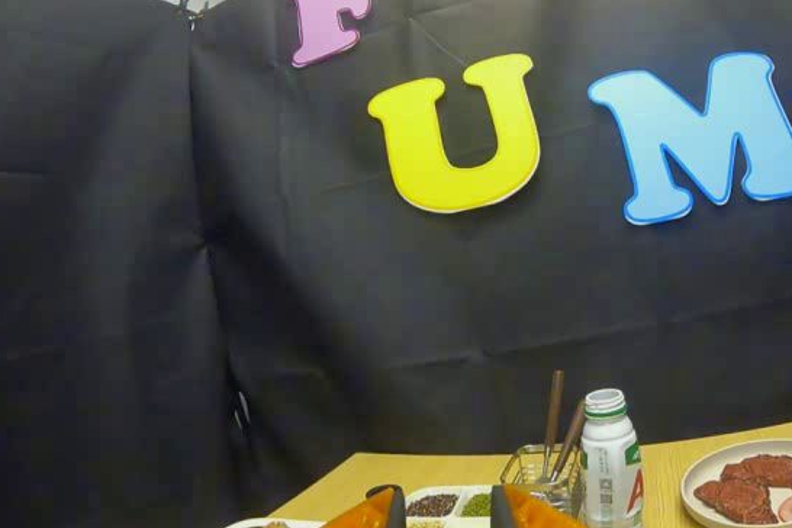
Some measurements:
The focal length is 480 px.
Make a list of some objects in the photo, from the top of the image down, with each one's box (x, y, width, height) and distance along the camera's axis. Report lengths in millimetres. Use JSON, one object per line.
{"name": "colorful foam letter", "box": [368, 54, 172, 159], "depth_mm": 841}
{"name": "clear glass cup", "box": [499, 444, 81, 72], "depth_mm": 519}
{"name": "brown meat piece", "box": [695, 479, 82, 46], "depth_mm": 397}

